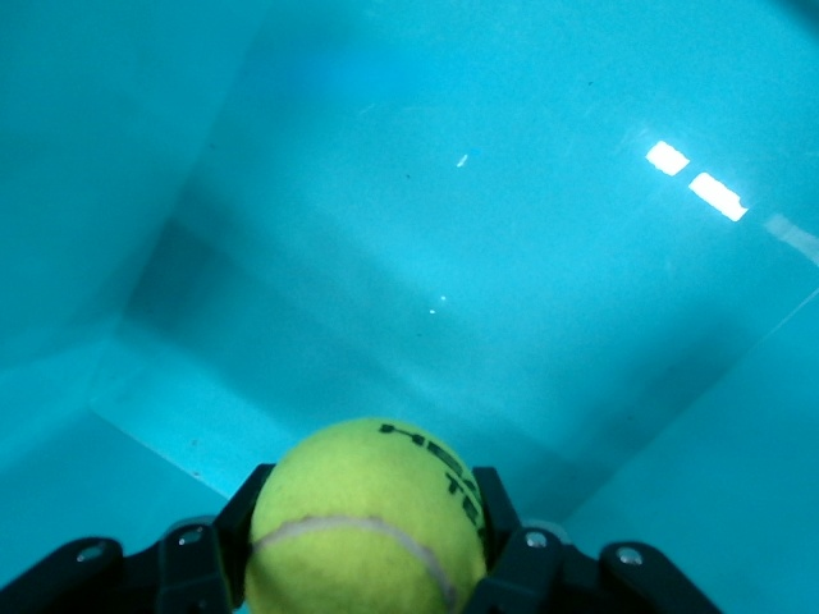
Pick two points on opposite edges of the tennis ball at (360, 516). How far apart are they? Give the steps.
True size ≈ 5.7 cm
Edges: (252, 516), (483, 516)
Size in the image = 483 - 252 = 231 px
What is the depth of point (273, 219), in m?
0.194
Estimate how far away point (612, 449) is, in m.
0.211
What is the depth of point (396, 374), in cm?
21.1
